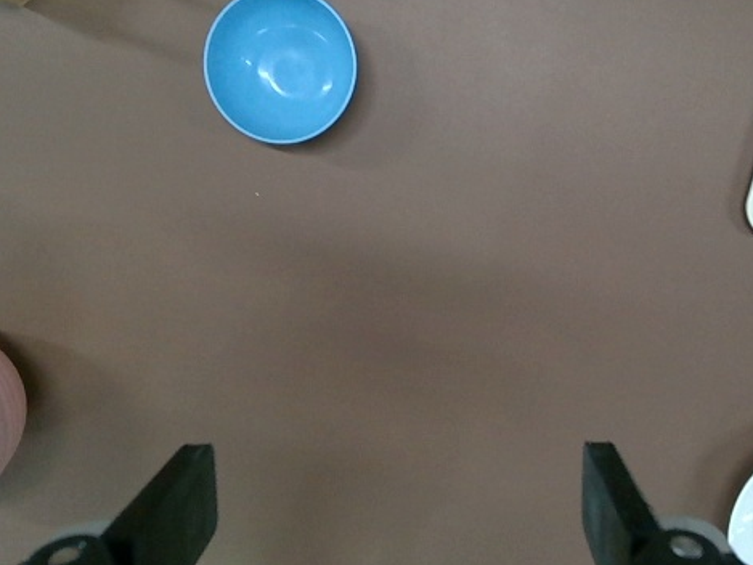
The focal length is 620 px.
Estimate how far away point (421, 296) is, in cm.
61.3
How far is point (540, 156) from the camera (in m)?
0.591
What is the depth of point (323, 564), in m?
0.657
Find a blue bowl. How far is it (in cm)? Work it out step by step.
Location: (280, 53)
Opposite edges: (204, 65), (355, 65)
Size in the image = 355 - 204 = 151 px
Real size ~ 13.3 cm
Distance = focal length * real size / size in the image = 620 * 13.3 / 151 = 54.6 cm
